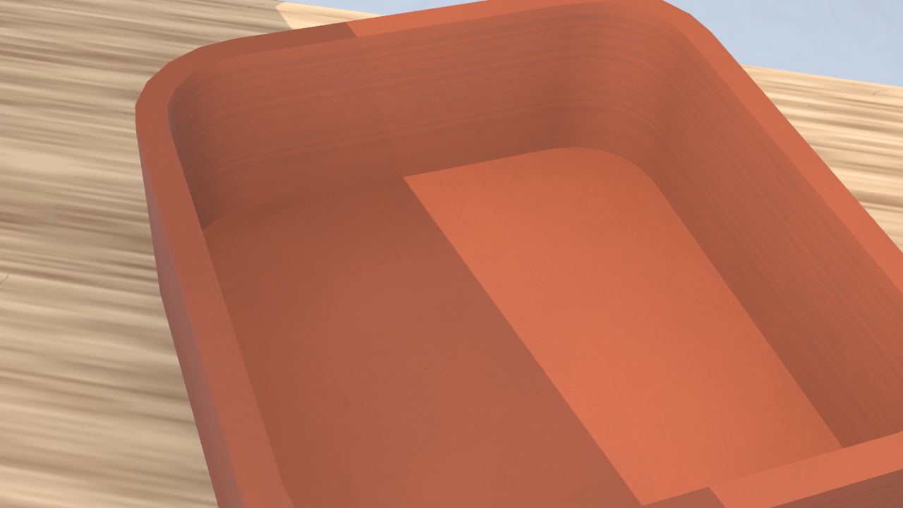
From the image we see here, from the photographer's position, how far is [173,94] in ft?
0.822

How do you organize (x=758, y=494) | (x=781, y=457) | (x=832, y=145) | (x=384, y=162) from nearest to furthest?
(x=758, y=494), (x=781, y=457), (x=384, y=162), (x=832, y=145)

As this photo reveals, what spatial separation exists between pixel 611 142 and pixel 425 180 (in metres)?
0.048

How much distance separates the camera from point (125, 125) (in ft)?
1.027

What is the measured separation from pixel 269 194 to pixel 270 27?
7.6 centimetres

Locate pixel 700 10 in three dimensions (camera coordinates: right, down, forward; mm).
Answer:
(322, -314, 1621)

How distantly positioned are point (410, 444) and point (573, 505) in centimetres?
3.4

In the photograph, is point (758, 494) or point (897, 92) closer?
point (758, 494)

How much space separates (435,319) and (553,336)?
2.5cm

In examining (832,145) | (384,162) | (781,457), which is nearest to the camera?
(781,457)

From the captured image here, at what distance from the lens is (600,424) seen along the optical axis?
0.819ft

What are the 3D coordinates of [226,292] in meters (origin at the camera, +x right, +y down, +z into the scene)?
(-0.048, 0.008, 0.270)

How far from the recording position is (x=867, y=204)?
1.009 ft

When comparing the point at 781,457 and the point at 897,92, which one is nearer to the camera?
the point at 781,457

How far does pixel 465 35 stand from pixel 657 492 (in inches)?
4.24

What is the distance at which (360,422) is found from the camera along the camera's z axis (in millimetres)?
246

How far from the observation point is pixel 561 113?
11.96 inches

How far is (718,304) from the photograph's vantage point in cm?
27.6

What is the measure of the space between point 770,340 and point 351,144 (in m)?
0.103

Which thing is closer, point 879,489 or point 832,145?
point 879,489

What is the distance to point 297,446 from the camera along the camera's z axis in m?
0.242

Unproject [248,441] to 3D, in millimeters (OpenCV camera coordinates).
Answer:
(-31, 28, 190)

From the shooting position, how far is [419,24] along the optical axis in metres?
0.272
